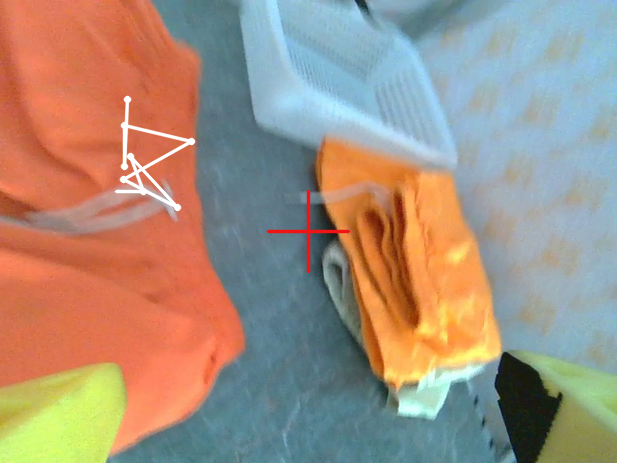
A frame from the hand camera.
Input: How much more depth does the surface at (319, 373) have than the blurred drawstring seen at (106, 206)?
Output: About 3.8 inches.
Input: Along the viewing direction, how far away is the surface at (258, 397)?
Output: Estimated at 12.6 inches.
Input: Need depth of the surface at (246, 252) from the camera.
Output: The surface at (246, 252) sits about 14.8 inches away.
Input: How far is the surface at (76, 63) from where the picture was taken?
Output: 11.4 inches or so.
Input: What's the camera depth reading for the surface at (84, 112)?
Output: The camera is 11.3 inches from the surface at (84, 112).
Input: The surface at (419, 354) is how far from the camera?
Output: Roughly 15.4 inches.
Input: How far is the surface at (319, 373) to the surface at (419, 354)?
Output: ~4.2 inches
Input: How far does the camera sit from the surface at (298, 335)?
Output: That's 14.8 inches.
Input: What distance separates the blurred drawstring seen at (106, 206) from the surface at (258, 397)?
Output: 7.8 inches
